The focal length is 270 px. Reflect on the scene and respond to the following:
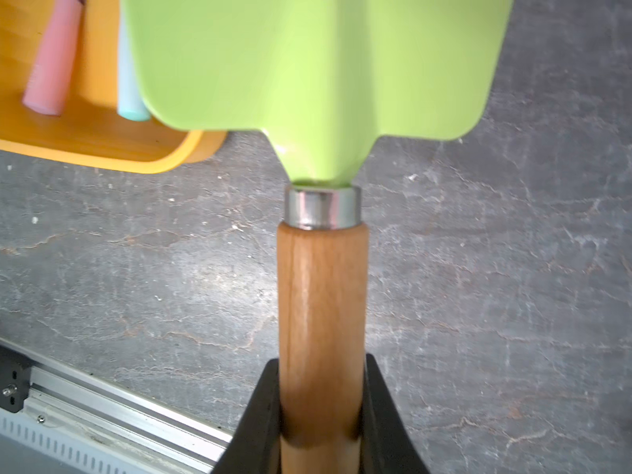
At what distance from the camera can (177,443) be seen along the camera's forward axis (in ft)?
1.05

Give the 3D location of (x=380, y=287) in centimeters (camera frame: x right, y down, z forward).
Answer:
(6.3, 4.5, 25.8)

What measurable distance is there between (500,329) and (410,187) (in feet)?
0.49

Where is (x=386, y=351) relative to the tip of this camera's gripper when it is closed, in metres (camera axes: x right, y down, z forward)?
(0.070, 0.057, 0.171)

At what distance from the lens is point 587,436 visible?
253mm

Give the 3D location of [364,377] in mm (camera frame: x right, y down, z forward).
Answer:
(16, 42, 86)

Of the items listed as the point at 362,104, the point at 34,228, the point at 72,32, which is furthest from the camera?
the point at 34,228

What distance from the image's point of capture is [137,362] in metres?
0.31

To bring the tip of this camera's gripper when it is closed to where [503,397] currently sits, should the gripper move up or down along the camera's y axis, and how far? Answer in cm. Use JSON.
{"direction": "down", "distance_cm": 9.5}

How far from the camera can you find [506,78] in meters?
0.22

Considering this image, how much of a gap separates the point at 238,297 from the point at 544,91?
32.4 centimetres

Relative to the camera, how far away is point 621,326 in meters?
0.23

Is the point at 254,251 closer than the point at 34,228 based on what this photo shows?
Yes

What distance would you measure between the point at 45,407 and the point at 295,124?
49.1 cm

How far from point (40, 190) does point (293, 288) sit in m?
0.39

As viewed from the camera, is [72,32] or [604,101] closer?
[604,101]

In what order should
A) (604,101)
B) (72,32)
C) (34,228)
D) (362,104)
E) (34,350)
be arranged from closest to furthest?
(362,104)
(604,101)
(72,32)
(34,228)
(34,350)

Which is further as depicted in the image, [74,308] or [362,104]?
[74,308]

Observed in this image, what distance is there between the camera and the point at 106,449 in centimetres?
33.4

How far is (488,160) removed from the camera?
0.748 ft

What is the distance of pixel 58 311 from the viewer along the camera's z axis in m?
0.31

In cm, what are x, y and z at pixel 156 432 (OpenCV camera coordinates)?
(-19.1, 21.8, 32.3)

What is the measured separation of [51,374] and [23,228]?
17.1 centimetres

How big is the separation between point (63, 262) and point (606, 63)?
1.804 ft

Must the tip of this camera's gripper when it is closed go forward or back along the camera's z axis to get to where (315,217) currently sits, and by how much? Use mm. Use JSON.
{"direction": "back", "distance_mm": 38}

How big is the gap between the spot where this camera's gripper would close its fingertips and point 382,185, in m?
0.18

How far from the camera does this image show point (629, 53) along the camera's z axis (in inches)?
8.01
